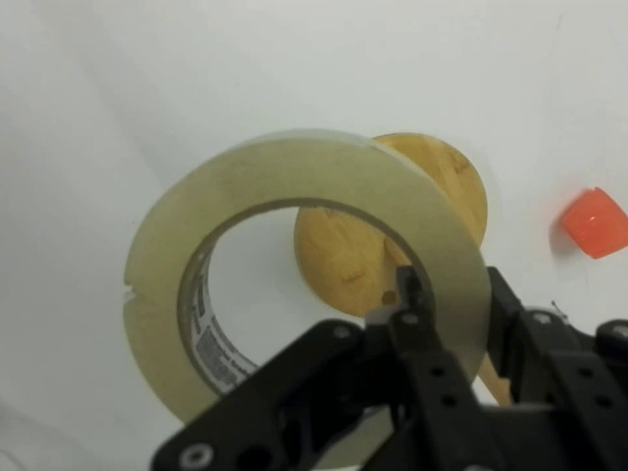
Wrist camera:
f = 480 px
Which has more distance from the camera: the orange-red cup @ x=599, y=224 or the spot at x=560, y=387?
the orange-red cup @ x=599, y=224
Which has more distance from the camera: the spot at x=443, y=288 or the spot at x=541, y=116?
the spot at x=541, y=116
Which has more distance from the camera: the spot at x=221, y=309 or the spot at x=254, y=106?
the spot at x=221, y=309
In the actual world, the spot at x=541, y=116 is how far from the orange-red cup @ x=599, y=224? Answer in cm.
10.5 cm
does the spot at x=126, y=123 sit further than 60 cm away from the lens
no
